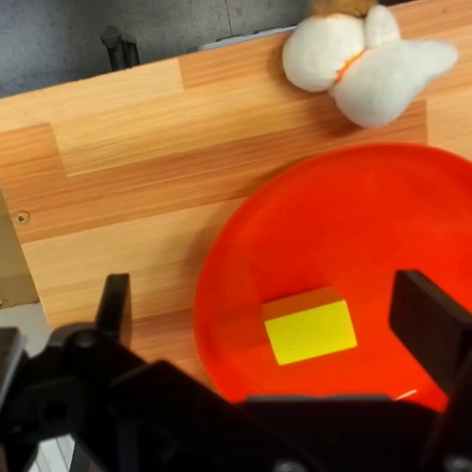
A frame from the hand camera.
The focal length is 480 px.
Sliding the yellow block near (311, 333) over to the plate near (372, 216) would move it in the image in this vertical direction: up.
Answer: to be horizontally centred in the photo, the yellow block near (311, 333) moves left.
